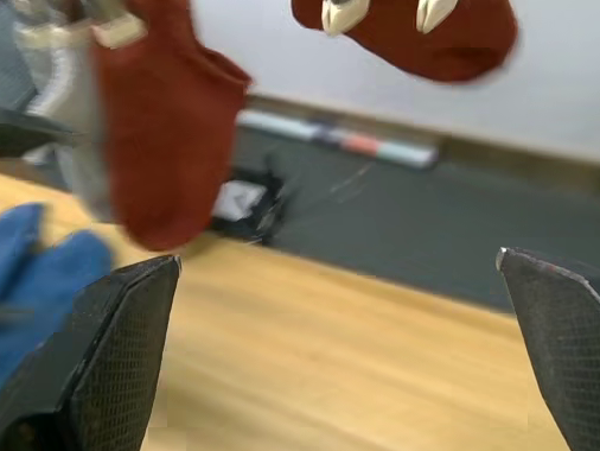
### quick q: the surface at column 96, row 351 under 15 cm from the cam?
yes

### Which is farther away in this picture, the surface at column 210, row 236 or the surface at column 396, row 310? Answer in a sentence.
Checking the surface at column 210, row 236 against the surface at column 396, row 310, the farther from the camera turns out to be the surface at column 210, row 236.

### How far off is the surface at column 451, row 425 from whoever took this picture? Answer in a sentence.
In this image, the depth of the surface at column 451, row 425 is roughly 29.1 cm.

### So how far away from us is the surface at column 122, row 394 in this picture? Answer in a sentence.
The surface at column 122, row 394 has a depth from the camera of 7.1 cm.

### Which of the surface at column 560, row 307 and the surface at column 342, row 292 is at the front, depth-wise? Answer in a sentence.
For the surface at column 560, row 307 versus the surface at column 342, row 292, closer to the camera is the surface at column 560, row 307.

### Estimate the true distance between the surface at column 451, row 425 and the surface at column 560, row 307. Answer in a sentence.
Measured in 3D, the distance from the surface at column 451, row 425 to the surface at column 560, row 307 is 24.2 cm.

